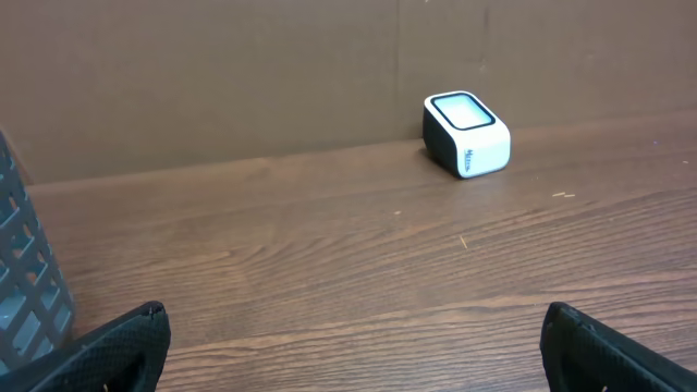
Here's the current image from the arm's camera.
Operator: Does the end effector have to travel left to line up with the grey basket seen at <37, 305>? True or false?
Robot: true
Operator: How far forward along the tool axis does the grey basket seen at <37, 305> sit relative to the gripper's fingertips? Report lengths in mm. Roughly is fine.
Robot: 107
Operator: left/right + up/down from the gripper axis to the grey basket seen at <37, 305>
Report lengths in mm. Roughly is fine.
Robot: 208 to the left / 96 down
